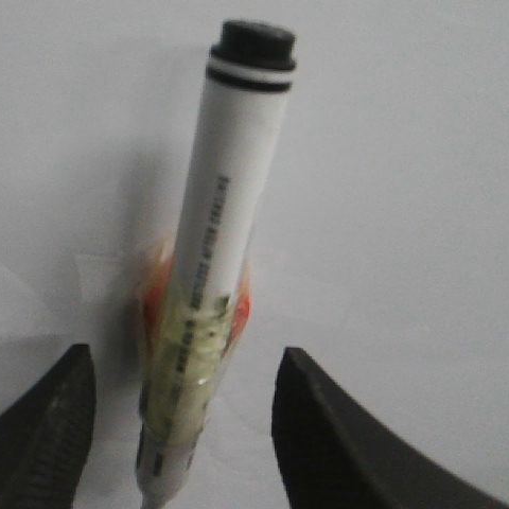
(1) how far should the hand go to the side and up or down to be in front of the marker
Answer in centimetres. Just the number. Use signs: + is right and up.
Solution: (1.1, 6.7)
